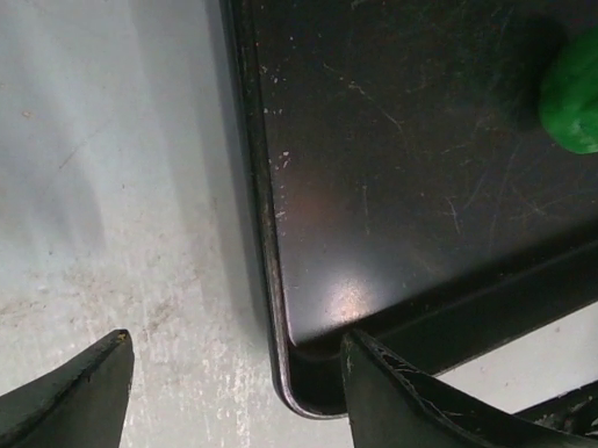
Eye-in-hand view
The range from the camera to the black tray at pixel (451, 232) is 22.0cm.
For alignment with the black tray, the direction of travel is right.
